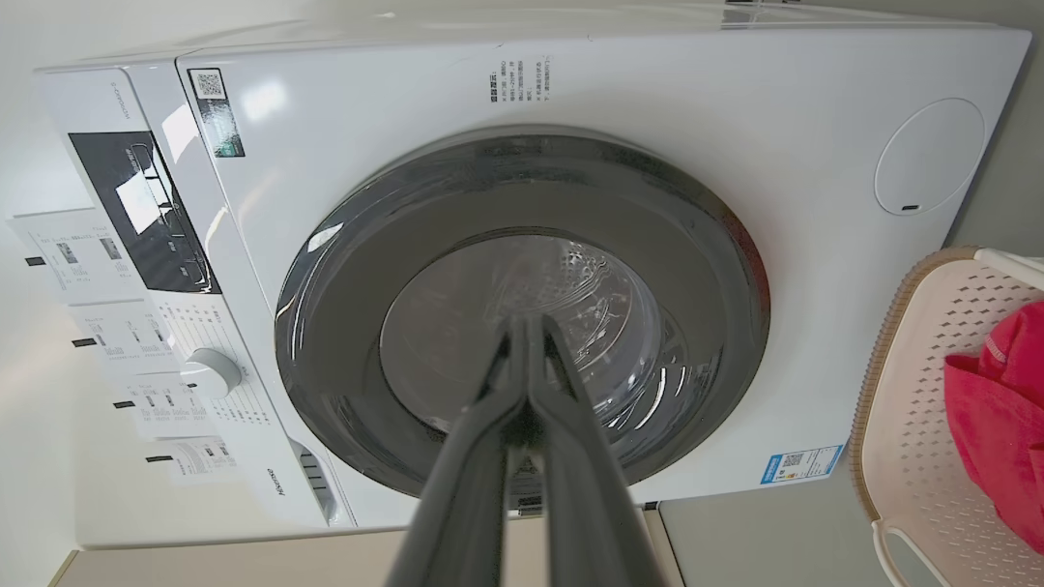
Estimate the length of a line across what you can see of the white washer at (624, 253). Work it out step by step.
Physical size ≈ 75.0 cm
Opposite edges: (149, 287), (947, 230)
Size in the image = √((947 − 149)² + (287 − 230)²) = 800 px
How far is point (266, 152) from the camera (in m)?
0.363
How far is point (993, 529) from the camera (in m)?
0.399
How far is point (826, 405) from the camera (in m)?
0.558
